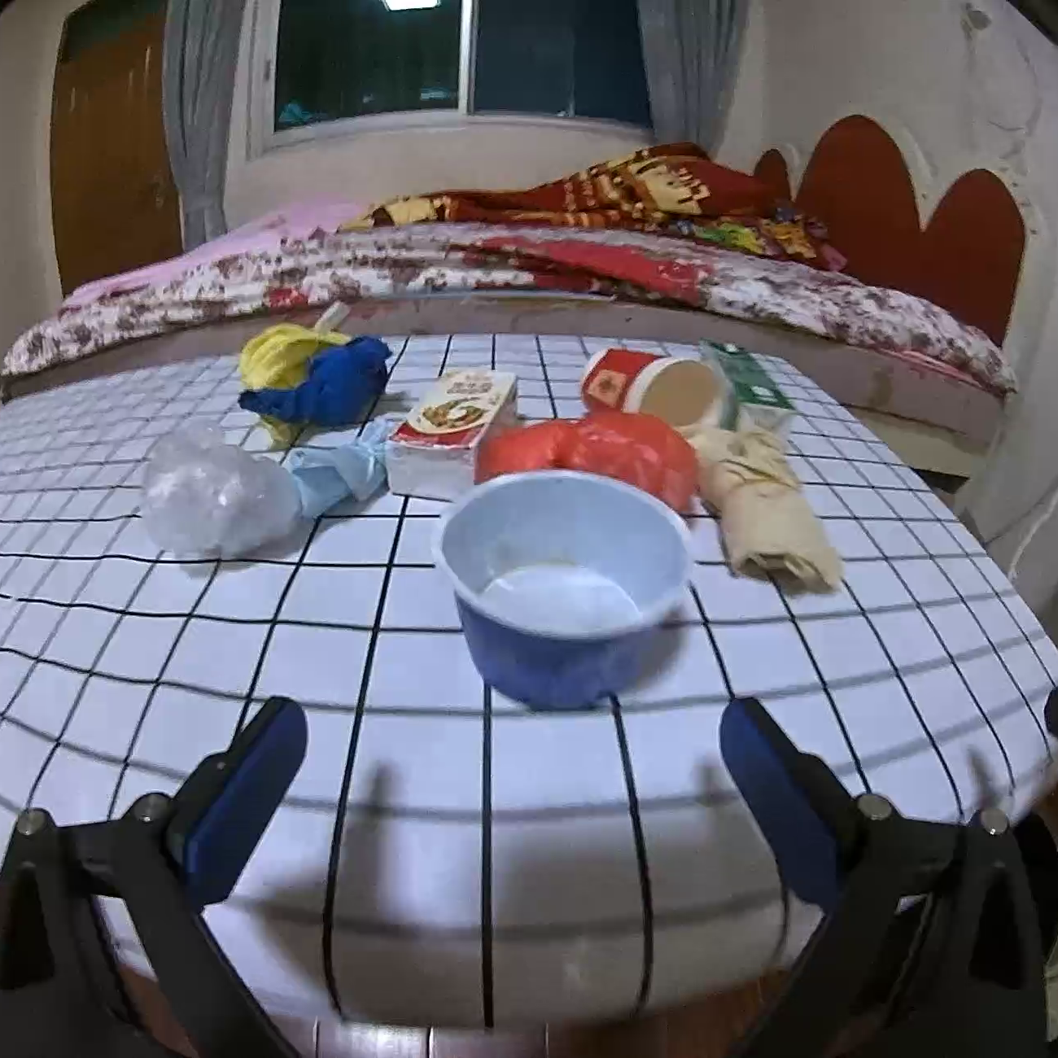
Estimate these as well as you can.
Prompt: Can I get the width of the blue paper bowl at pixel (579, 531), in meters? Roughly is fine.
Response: 0.08

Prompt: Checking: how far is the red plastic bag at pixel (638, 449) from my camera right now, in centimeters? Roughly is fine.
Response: 21

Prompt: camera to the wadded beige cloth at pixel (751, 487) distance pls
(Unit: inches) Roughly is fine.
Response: 9

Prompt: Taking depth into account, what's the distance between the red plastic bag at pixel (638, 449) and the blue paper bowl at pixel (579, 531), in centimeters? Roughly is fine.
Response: 5

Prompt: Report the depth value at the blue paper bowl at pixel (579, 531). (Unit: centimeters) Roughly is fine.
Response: 20

